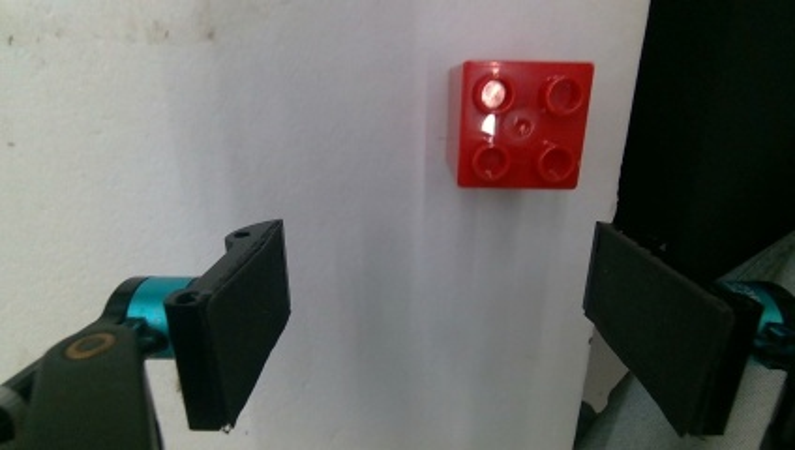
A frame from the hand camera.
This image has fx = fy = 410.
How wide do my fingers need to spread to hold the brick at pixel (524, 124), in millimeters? 33mm.
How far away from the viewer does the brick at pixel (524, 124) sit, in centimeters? 10.6cm.
